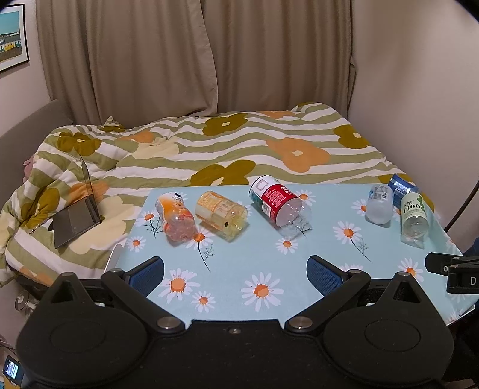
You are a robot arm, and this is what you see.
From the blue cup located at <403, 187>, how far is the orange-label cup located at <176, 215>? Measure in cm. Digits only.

48

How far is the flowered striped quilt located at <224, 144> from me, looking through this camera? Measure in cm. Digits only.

103

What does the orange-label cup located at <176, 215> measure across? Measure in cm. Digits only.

5

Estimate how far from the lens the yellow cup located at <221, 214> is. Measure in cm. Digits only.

37

